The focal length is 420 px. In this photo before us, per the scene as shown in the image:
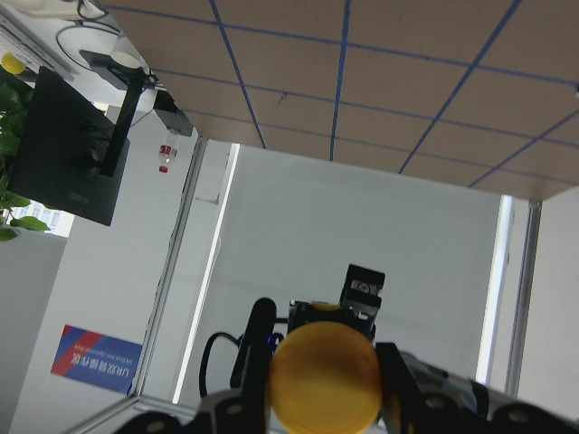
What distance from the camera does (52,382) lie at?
2.574 meters

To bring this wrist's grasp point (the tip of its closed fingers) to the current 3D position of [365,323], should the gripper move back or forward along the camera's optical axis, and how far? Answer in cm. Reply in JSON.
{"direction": "forward", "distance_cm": 14.8}

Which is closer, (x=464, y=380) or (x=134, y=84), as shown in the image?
(x=464, y=380)

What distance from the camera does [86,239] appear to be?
266.1 centimetres

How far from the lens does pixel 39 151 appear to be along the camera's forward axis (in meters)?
1.056

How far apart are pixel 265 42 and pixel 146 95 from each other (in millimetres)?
702

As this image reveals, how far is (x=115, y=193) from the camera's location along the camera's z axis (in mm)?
1445

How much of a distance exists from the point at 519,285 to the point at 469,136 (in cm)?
64.9

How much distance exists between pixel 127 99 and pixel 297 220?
145.6cm

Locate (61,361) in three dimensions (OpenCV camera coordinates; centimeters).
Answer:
(-141.4, 88.9, 258.4)

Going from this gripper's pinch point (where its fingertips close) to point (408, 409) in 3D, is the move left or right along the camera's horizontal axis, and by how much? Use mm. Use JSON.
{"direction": "right", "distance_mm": 20}

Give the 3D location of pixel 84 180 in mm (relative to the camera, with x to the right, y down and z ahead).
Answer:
(-616, -109, 1252)

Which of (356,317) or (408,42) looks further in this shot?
(408,42)

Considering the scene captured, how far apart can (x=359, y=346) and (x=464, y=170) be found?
1.264 metres

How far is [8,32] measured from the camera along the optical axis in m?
1.142

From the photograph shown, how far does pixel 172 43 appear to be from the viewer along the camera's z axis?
0.910 metres

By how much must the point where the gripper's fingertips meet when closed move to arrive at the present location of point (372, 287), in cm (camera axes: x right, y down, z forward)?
(5.4, -0.1, 18.2)

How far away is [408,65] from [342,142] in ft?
1.585

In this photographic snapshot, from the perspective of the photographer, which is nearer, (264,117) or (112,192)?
(264,117)

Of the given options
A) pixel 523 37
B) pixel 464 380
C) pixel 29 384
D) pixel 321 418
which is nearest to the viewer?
pixel 321 418

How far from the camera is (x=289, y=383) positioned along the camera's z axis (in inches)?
5.66

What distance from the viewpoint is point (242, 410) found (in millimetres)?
111

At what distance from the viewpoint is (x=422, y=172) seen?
1394 mm

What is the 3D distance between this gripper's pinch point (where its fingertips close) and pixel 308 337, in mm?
18

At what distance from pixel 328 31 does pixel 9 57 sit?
113.9 centimetres

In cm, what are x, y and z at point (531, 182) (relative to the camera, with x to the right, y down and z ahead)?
(72.4, -10.5, 126.7)

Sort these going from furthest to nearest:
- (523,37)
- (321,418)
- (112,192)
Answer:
(112,192) > (523,37) > (321,418)
